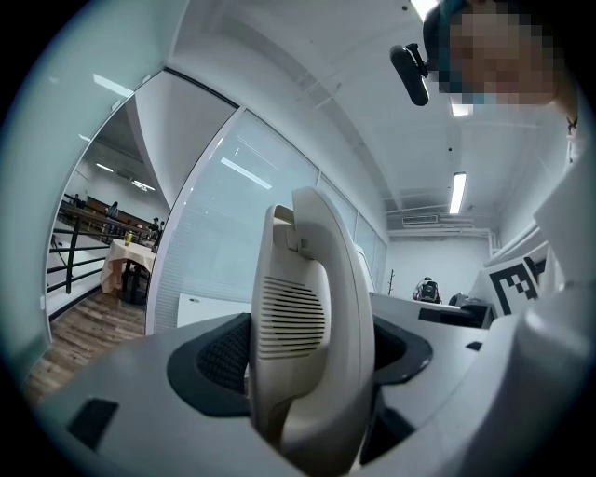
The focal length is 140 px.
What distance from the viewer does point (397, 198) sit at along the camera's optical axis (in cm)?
294.6

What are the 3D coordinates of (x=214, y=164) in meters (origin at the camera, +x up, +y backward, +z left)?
(0.550, -0.846, 0.613)

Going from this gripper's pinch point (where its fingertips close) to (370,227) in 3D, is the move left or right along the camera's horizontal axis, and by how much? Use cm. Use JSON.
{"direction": "right", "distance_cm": 141.6}

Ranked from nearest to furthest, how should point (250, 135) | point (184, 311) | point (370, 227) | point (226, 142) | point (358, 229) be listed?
1. point (184, 311)
2. point (226, 142)
3. point (250, 135)
4. point (358, 229)
5. point (370, 227)

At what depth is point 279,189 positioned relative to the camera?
1.229 m

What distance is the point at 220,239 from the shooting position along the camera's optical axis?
2.948ft

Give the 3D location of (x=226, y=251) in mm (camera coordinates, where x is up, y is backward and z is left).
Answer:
(-74, -927, 518)

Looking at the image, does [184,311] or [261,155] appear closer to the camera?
[184,311]

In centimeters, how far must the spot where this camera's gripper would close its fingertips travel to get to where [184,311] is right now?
73.9

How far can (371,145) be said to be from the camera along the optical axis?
197.0 cm

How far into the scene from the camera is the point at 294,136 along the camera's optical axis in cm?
134.0

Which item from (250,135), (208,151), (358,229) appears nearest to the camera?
(208,151)

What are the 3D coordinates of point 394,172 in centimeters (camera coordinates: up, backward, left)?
(134.7, -231.4, -187.1)

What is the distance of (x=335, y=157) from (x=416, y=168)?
1.673 m

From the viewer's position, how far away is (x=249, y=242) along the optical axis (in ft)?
3.420

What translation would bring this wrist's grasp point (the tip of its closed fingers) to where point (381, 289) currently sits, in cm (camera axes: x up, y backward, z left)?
(-124.4, -321.3, -215.9)

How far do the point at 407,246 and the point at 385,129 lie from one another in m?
3.037

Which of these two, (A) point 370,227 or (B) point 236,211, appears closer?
(B) point 236,211

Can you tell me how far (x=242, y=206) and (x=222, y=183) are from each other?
223mm

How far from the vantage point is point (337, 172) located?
1.867 meters

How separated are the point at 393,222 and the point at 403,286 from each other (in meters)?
1.762

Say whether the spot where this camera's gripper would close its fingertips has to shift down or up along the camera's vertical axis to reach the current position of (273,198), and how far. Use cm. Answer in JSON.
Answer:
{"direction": "up", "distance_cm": 41.8}

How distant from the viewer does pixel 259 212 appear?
1.096 meters

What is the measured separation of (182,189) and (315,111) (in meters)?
2.009

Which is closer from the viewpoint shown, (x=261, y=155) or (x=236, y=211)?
(x=236, y=211)

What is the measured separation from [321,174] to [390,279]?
10.686 ft

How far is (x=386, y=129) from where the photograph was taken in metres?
1.599
